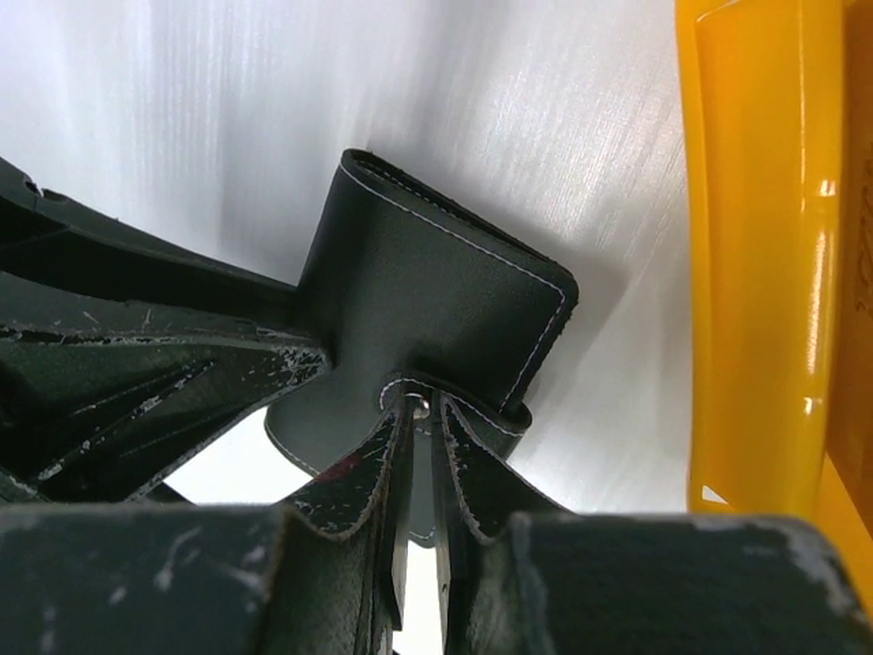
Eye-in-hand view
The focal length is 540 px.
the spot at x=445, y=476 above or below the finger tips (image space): Below.
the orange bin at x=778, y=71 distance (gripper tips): 10.7 centimeters.
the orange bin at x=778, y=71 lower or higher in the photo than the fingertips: Higher.
